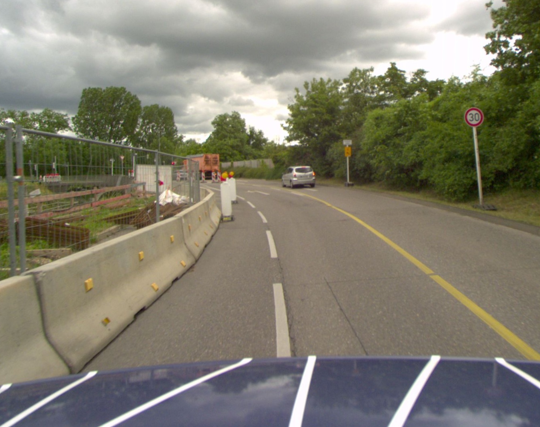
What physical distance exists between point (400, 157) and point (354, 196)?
10.0ft

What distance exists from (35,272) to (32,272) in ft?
0.45

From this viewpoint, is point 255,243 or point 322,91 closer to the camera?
point 255,243

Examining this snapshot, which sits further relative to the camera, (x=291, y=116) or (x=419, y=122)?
(x=291, y=116)

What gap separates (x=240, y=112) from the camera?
7871 cm

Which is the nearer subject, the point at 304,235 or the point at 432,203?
the point at 304,235

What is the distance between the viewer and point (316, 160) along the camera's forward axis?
36.0 meters

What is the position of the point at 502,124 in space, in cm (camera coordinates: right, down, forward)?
(788, -296, 1120)

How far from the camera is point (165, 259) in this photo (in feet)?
19.1

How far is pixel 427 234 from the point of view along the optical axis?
8.35 metres

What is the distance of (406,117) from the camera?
54.2 feet

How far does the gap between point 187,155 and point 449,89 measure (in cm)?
5787

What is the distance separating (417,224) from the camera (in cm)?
969

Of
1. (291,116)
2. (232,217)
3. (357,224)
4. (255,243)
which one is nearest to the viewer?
(255,243)

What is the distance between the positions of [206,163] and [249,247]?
1859 inches

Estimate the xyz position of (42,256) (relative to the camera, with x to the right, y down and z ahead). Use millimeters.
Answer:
(-4474, 807, 8124)

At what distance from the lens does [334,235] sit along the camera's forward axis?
29.4ft

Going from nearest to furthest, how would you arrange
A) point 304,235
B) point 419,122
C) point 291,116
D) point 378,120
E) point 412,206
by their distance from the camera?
point 304,235
point 412,206
point 419,122
point 378,120
point 291,116

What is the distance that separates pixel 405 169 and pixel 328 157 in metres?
12.3

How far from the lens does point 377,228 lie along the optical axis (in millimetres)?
9569

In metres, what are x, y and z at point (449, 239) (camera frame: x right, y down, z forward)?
(3.94, 0.58, 7.61)

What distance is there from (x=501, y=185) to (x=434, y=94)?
15871 mm

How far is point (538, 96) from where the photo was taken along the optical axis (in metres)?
8.37
